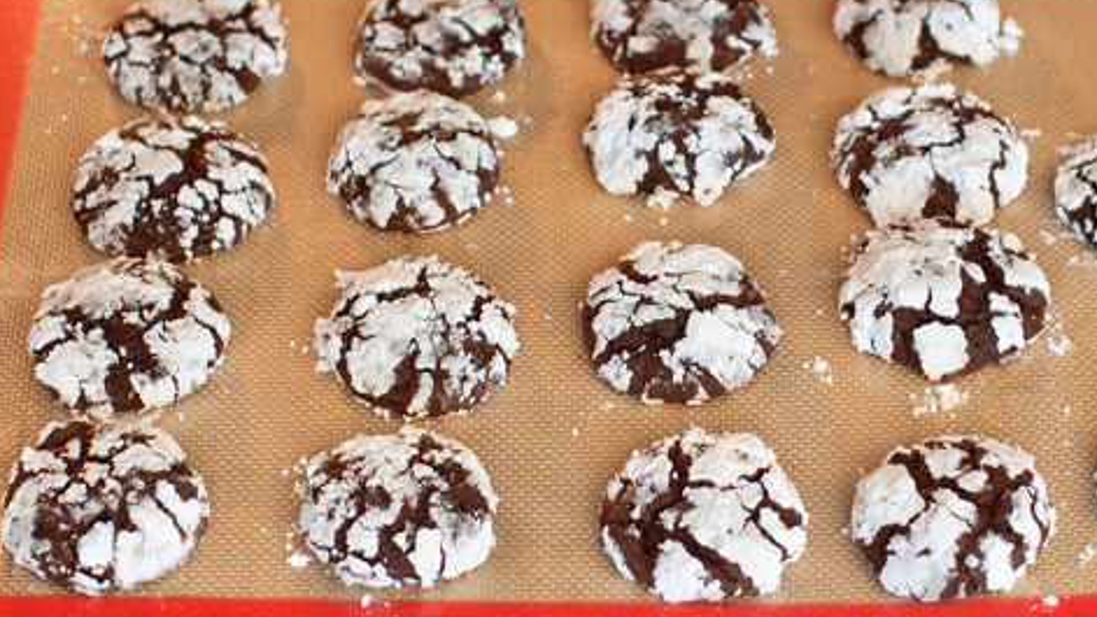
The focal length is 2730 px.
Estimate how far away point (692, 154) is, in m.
0.790
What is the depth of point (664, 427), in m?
0.755
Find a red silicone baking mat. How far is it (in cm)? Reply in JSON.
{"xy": [567, 424], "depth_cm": 75.9}
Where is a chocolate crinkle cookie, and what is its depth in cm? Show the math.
Position in the image: (103, 506)
Opposite edges: (3, 513), (208, 499)
Size in pixels = √((208 − 3)² + (513 − 499)²) = 205 px
Real size ≈ 5.4 cm
Distance from the camera = focal length × real size ÷ size in pixels = 2730 × 5.4 ÷ 205 = 71.9 cm
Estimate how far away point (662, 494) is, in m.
0.728
